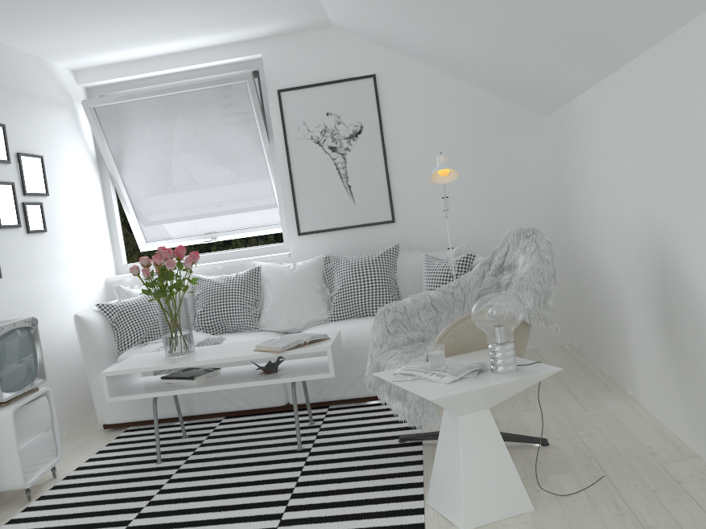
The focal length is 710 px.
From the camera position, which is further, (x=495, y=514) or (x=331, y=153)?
(x=331, y=153)

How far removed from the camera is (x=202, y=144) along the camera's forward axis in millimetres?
5417

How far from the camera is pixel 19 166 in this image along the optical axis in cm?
436

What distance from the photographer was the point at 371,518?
267 cm

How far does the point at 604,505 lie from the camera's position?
2.54 meters

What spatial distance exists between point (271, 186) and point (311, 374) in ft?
7.88

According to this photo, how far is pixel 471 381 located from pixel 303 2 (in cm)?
294

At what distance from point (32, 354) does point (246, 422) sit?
4.20ft

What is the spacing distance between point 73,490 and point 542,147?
3.70 m

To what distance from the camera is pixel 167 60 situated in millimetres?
5256

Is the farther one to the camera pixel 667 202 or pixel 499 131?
pixel 499 131

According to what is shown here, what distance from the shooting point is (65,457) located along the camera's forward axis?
13.1 feet

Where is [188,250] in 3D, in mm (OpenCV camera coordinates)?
(-2281, -195, 9854)

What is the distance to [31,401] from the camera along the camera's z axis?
11.5ft

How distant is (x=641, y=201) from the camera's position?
320 centimetres

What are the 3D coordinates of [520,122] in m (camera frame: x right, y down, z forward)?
(1.18, -1.00, 5.08)

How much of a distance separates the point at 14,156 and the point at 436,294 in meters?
2.74

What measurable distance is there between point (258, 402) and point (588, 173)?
234 cm

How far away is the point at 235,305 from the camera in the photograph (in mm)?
4798

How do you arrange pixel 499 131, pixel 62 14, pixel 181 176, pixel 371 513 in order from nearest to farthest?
1. pixel 371 513
2. pixel 62 14
3. pixel 499 131
4. pixel 181 176

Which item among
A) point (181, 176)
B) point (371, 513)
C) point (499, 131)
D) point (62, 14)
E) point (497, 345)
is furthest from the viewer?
point (181, 176)

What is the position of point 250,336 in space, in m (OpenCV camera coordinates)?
(-0.65, 0.46, 4.55)

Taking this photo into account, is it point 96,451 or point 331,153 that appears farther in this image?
point 331,153
